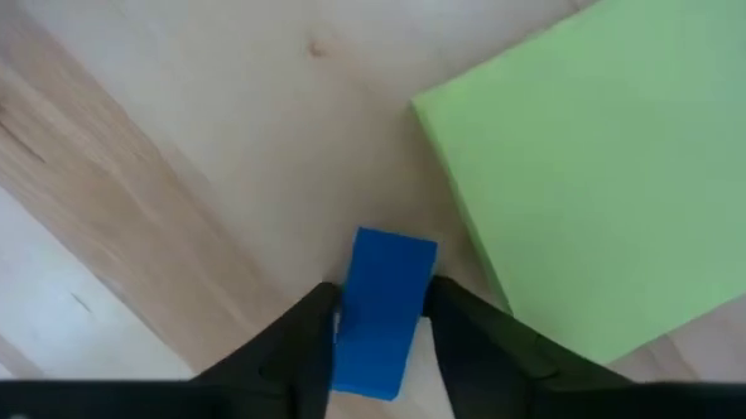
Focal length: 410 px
To bring the fingertips to the small blue eraser seen at (383, 297), the gripper must move 0.2 centimetres left, 0.9 centimetres up and 1.3 centimetres back.
